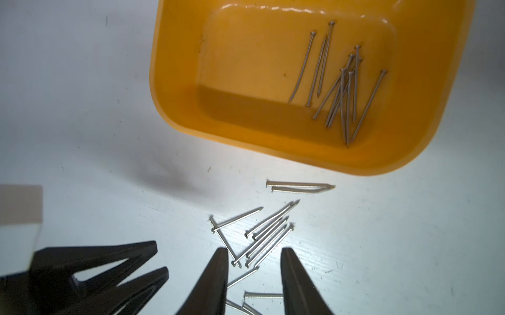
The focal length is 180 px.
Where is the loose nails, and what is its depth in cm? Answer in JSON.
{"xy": [269, 234], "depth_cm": 22.2}
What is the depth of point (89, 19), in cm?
26.1
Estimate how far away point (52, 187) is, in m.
0.297
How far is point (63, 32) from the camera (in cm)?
27.3
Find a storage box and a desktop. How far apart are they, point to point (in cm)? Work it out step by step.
Storage box: at (175, 103), depth ≈ 18.9 cm
Desktop: at (82, 136), depth ≈ 27.7 cm
Gap across the image ≈ 18.5 cm
Depth gap = 27.7 − 18.9 = 8.8 cm
Total distance = √(gap across the image² + depth gap²) = √(18.5² + 8.8²) = 20.5 cm
